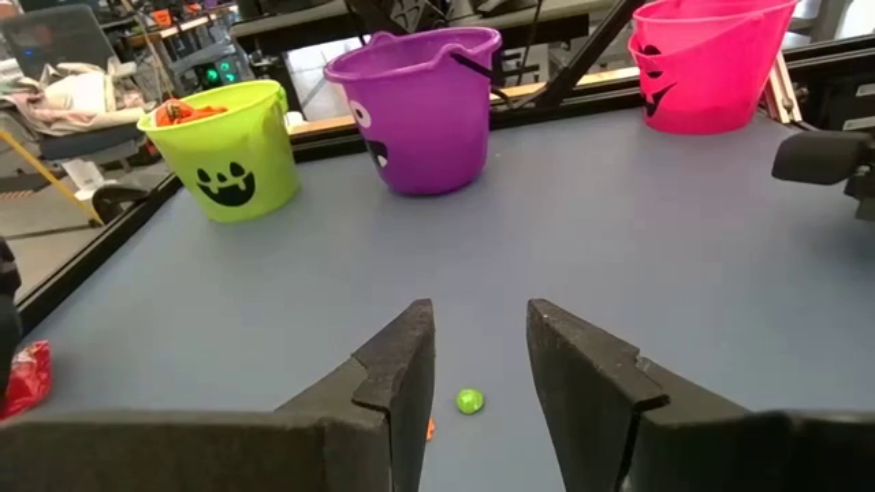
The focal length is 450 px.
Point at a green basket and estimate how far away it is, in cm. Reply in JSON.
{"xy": [226, 151], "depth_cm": 43.3}
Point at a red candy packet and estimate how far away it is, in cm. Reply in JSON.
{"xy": [29, 387], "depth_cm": 29.8}
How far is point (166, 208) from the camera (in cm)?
55.1
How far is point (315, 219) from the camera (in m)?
0.457
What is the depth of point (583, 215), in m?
0.379
